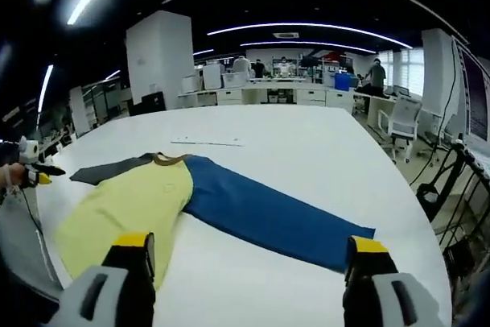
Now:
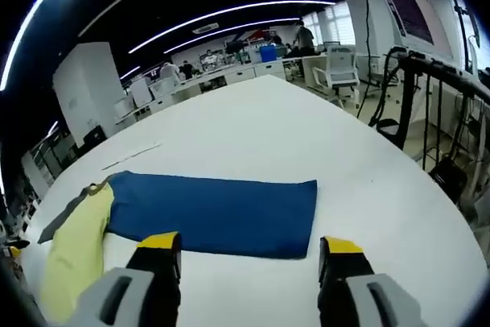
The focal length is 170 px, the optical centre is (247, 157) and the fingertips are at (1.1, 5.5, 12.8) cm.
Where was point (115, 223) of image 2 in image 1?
[195, 207]
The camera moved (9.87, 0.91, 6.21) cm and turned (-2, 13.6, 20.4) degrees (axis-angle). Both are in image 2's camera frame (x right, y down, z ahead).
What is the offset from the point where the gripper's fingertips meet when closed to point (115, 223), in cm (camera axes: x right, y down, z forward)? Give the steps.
Match in image 1: (195, 207)
Lens distortion: too large to triangulate
Depth ≈ 20.2 cm
Right of the camera ≈ -22.0 cm
Down from the camera ≈ 11.0 cm
From the fingertips = (right, down, depth) - fingertips = (-22.0, 11.0, 20.2) - (1.1, 5.5, 12.8) = (-23.1, 5.5, 7.4) cm
Would closing now pinch that exact spot? no
